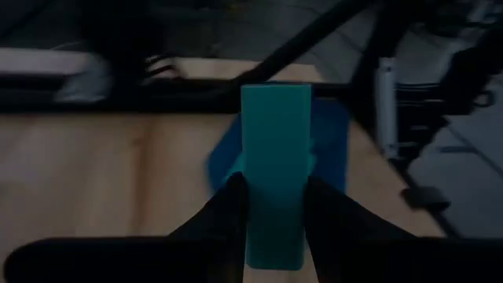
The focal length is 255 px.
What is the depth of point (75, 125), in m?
0.335
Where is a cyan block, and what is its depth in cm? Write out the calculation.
Pixel: (275, 173)
Opposite edges: (245, 177), (307, 177)
Size in the image = 307 - 245 = 62 px
Actual size: about 2.4 cm
Depth = focal length * actual size / size in the image = 255 * 2.4 / 62 = 9.9 cm
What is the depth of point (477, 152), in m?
1.703
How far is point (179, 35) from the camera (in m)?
2.468
